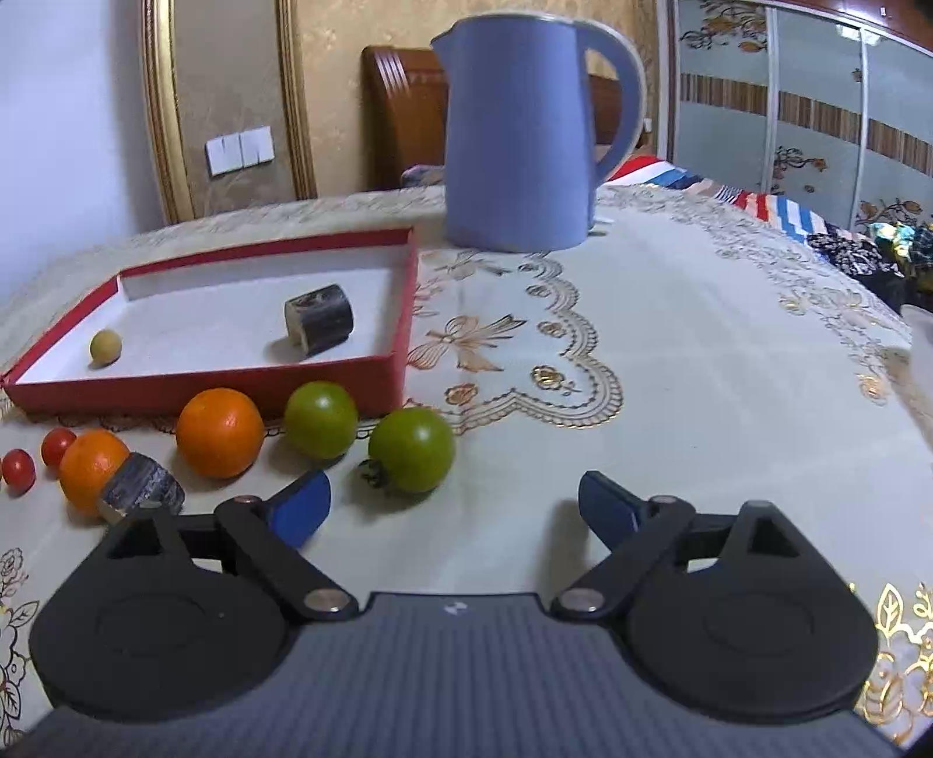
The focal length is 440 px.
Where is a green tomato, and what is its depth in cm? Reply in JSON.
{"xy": [413, 443], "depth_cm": 15.6}
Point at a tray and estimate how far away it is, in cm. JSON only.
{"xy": [199, 322], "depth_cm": 30.2}
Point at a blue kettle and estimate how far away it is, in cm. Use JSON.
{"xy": [523, 175], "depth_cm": 35.5}
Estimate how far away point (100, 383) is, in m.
0.188
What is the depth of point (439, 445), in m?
0.159
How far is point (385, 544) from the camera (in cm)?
14.8
